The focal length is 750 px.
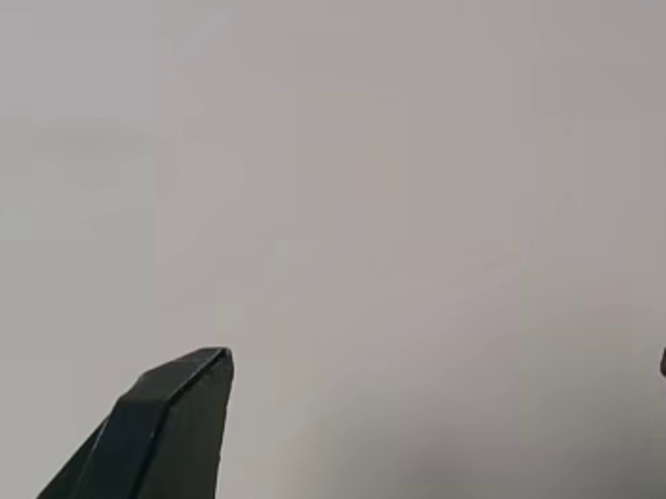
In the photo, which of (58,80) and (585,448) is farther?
(58,80)

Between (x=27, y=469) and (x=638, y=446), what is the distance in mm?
163

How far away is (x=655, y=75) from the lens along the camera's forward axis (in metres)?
0.264

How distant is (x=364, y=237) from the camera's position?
0.767 ft

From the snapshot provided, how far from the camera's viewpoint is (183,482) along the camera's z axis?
0.324ft

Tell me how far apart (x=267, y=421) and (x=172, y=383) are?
101 mm

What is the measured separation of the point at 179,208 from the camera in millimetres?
245

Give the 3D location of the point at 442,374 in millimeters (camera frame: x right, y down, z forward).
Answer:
(31, 35, 206)

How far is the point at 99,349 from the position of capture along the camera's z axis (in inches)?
8.58

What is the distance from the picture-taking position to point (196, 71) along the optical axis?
0.279 meters

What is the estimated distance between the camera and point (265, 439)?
19.9cm

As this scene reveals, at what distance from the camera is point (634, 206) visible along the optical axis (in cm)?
23.3

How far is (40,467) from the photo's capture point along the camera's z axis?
20.0 centimetres

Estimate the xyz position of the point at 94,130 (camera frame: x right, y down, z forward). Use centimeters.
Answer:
(-8.0, -3.9, 26.5)

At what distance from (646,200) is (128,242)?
16.3 cm

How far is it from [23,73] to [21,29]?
2.4 cm

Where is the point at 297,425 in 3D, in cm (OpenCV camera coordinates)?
(-0.9, 4.8, 20.1)

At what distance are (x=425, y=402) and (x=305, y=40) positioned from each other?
0.485 feet

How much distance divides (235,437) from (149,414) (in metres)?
0.110
